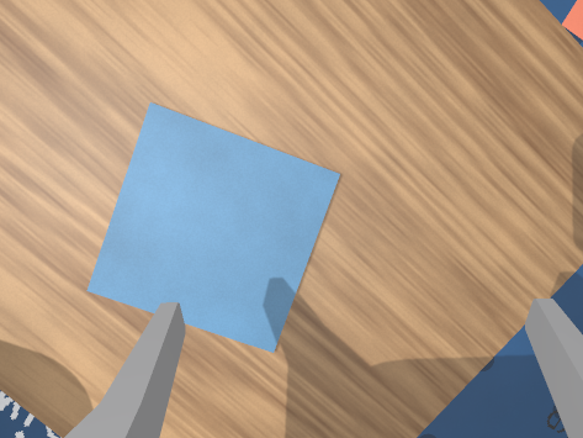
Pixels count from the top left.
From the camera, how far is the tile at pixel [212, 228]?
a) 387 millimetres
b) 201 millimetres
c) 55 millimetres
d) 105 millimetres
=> b
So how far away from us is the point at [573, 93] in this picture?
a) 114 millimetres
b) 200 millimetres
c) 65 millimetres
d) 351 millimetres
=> b
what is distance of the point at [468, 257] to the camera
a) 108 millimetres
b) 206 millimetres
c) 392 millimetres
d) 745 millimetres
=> b
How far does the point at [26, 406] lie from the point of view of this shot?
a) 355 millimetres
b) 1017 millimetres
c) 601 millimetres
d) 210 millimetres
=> d
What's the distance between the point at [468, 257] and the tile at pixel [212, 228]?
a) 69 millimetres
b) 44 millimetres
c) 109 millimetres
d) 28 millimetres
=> c
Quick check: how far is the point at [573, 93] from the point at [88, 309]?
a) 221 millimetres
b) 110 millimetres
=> a
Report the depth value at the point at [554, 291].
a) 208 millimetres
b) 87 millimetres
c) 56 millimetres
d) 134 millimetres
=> a
